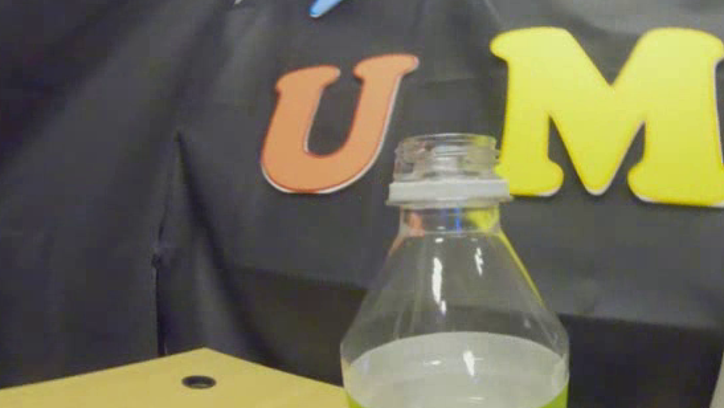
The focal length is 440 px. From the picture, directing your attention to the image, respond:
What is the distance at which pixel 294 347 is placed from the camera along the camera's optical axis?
0.735 meters

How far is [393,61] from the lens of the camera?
30.64 inches

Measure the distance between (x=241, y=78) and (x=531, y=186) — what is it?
2.789ft

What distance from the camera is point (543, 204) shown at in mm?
541

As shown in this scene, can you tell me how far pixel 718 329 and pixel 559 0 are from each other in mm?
643

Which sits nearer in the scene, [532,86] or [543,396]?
[543,396]

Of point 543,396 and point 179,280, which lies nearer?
point 543,396

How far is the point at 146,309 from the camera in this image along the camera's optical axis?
973mm

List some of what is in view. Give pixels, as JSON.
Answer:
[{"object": "water bottle", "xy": [457, 403]}]

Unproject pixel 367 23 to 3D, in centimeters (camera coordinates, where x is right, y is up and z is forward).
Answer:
(-1.3, 45.1, 86.2)

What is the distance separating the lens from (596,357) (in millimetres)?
450

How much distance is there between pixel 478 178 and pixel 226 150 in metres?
0.975

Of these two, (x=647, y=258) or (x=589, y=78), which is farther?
(x=589, y=78)

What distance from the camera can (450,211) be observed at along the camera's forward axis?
0.351ft

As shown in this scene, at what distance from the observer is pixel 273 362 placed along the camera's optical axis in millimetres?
762

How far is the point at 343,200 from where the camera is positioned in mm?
747

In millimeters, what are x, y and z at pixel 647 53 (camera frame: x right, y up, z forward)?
(399, 280, 496)

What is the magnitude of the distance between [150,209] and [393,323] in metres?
1.090
